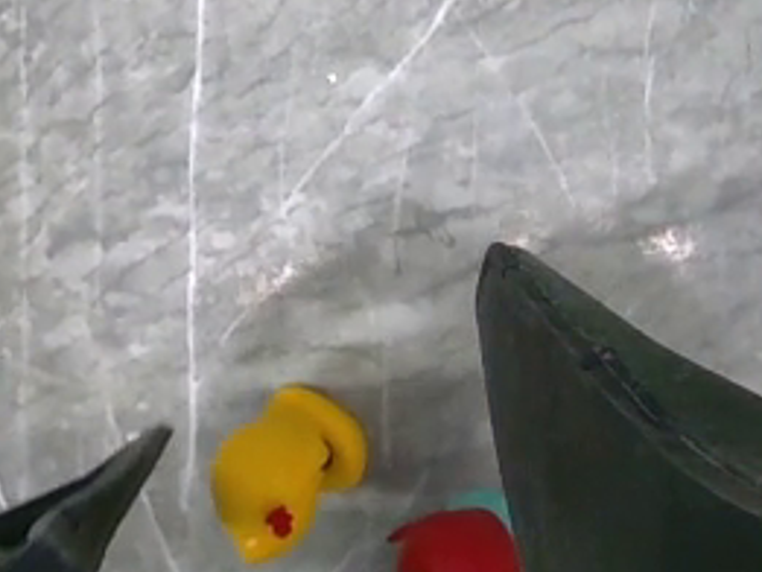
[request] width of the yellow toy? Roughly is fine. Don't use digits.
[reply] Three centimetres.
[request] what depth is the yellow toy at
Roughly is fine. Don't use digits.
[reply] Thirty-five centimetres.
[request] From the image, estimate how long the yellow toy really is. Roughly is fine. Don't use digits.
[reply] Five centimetres.
